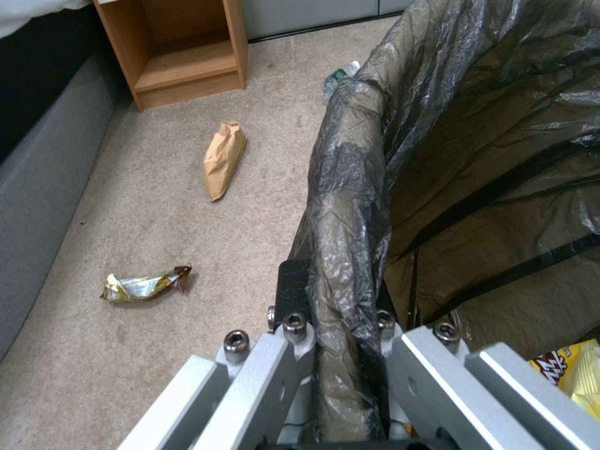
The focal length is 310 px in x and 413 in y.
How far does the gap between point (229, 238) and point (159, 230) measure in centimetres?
18.6

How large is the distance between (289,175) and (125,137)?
0.58 metres

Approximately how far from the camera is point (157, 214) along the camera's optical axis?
0.76 metres

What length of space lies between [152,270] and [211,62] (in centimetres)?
63.8

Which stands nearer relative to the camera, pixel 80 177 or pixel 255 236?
pixel 255 236

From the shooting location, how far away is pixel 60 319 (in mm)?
628

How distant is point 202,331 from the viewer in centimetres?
57.5

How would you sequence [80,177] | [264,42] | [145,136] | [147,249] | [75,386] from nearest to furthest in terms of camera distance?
[75,386]
[147,249]
[80,177]
[145,136]
[264,42]

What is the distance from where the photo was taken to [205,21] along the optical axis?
1.19m

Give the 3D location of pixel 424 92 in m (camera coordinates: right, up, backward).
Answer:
(0.077, 0.063, -0.188)

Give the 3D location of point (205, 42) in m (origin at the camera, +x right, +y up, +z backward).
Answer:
(-0.360, 0.531, -1.153)

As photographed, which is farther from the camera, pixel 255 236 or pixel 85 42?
pixel 85 42

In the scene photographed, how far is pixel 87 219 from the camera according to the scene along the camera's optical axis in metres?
0.78

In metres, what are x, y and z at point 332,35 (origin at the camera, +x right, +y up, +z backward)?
(0.128, 0.568, -1.196)

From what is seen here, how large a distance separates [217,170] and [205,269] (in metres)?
0.20

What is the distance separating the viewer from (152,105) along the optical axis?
1.06 m

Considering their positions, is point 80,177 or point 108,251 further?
point 80,177

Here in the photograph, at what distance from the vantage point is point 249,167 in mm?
818

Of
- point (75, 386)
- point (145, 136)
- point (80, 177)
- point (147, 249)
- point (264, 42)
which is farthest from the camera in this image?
point (264, 42)

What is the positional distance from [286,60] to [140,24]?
0.54 m

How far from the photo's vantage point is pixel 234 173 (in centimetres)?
81.1

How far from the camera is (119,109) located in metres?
1.08

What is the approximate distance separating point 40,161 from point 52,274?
0.20 m
